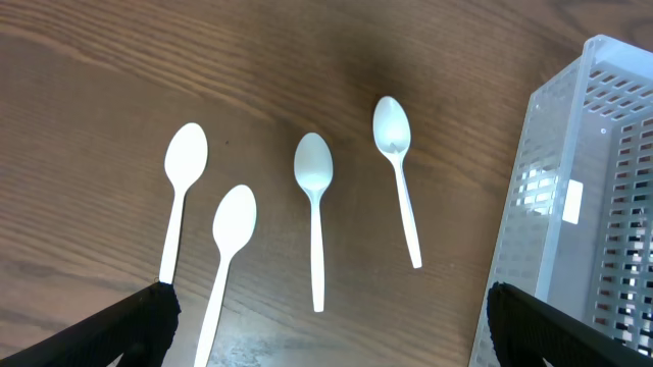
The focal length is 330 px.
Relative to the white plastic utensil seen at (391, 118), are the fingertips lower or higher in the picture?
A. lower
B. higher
A
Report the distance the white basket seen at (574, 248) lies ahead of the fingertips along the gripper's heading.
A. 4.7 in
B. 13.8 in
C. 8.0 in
C
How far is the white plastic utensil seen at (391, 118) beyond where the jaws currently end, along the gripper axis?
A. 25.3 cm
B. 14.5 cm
A
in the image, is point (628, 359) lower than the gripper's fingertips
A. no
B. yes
B
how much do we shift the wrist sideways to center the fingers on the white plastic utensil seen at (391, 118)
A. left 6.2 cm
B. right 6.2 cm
B
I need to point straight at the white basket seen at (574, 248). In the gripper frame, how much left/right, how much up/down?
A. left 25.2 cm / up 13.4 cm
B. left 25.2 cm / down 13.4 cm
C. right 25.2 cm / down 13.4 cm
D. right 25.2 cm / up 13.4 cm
C
